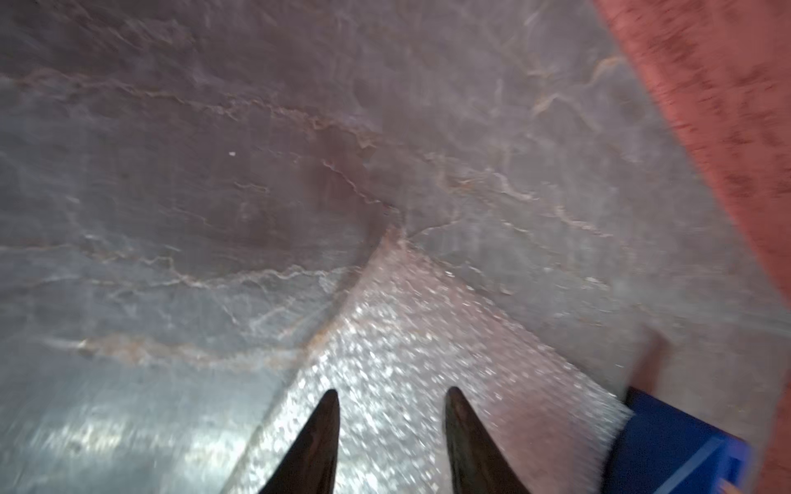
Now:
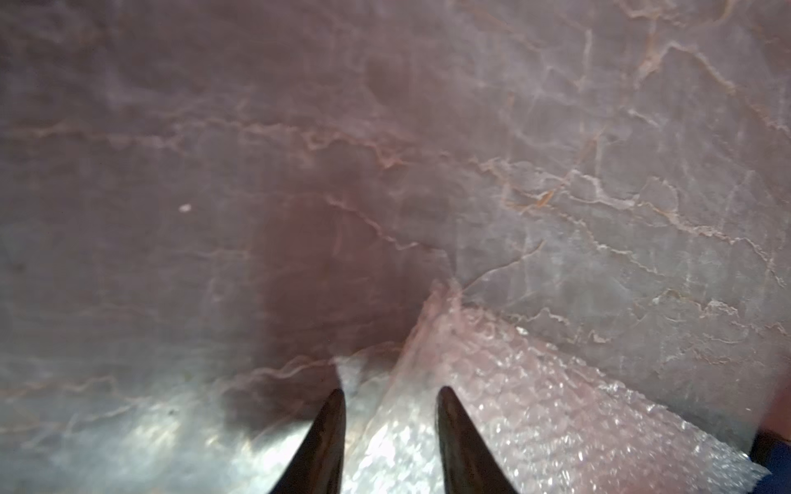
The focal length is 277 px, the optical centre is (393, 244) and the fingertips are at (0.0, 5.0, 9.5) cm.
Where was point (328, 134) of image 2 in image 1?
[326, 121]
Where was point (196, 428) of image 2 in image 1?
[221, 304]
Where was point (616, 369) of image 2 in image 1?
[518, 316]
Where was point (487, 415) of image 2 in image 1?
[421, 326]
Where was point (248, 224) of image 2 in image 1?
[270, 170]
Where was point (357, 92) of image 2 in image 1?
[347, 97]
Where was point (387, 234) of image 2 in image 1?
[360, 191]
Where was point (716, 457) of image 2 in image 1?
[592, 395]
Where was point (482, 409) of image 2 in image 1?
[418, 320]
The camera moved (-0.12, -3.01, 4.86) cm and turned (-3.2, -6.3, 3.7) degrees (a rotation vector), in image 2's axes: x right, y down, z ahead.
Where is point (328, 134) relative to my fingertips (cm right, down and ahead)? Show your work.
In image 1: (326, 121)
Lens distortion: small, but non-square pixels can throw off triangulation
Estimated depth ≈ 8.7 cm
Right of the camera ≈ -2.0 cm
Down from the camera ≈ -3.2 cm
Offset = (right, down, depth) - fingertips = (-2.0, -3.2, 8.7) - (0.0, 5.0, 9.5) = (-2.0, -8.2, -0.8) cm
Between the fingers? no
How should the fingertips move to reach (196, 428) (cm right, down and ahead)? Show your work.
In image 1: (221, 304)
Lens distortion: small
Without the rotation = (221, 304) rotated by (3.2, 6.3, -3.7) degrees = (266, 294)
Parallax in y = 294 - 428 = -134 px
Pixels from centre = 294 - 244 = 50 px
Depth = (focal length * move down - pixels from centre * move ahead) / parallax = (277 * (-3.01) - 50 * 4.86) / (-134) = (-833.77 - 243) / (-134) = -1076.77 / (-134) = 8.0 cm
Right of the camera ≈ -5.7 cm
Down from the camera ≈ 5.0 cm
Offset = (right, down, depth) - fingertips = (-5.7, 5.0, 8.0) - (0.0, 5.0, 9.5) = (-5.7, 0.0, -1.5) cm
Between the fingers? no
